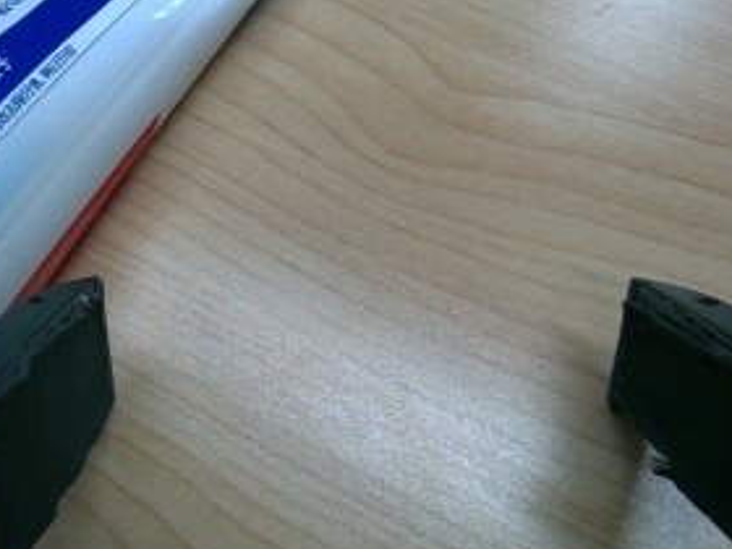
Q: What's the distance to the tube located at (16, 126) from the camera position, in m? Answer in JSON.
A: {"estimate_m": 0.09}
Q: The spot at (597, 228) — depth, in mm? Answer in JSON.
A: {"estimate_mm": 122}
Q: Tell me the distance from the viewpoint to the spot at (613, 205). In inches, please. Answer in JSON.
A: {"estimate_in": 5}
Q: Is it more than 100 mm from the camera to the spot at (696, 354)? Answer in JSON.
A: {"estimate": false}
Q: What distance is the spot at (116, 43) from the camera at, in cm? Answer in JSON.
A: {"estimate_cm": 10}
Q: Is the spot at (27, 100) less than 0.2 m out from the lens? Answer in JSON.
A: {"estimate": true}
